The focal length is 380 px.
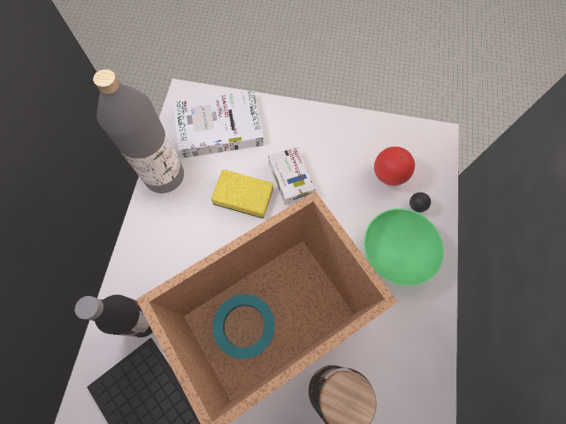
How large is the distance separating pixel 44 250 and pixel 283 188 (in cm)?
57.9

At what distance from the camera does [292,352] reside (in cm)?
70.0

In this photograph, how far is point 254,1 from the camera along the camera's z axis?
2.234 meters

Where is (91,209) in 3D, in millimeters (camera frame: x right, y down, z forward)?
(-531, -6, 1045)

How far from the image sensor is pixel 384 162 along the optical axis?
773 mm

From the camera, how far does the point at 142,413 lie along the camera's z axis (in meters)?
0.646

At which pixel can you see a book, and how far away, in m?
(217, 124), 0.832 m

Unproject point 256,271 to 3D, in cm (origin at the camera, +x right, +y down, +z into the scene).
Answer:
(-5.2, 11.9, 75.1)

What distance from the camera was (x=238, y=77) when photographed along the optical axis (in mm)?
2038

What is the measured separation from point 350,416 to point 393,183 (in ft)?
1.482

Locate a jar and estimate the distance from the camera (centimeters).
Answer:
(342, 396), 54.0 centimeters

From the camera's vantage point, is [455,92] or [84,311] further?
[455,92]

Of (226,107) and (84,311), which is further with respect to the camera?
(226,107)

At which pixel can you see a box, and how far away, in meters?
(291, 175), 0.792 meters

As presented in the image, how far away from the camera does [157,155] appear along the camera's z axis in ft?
2.228

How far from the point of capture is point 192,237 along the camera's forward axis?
2.544 feet

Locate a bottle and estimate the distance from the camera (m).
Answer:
(114,315), 0.550 m

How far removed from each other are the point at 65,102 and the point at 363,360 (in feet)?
2.789

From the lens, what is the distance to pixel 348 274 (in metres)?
0.617

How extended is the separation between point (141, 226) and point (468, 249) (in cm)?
80.8

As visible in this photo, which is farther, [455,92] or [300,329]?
[455,92]
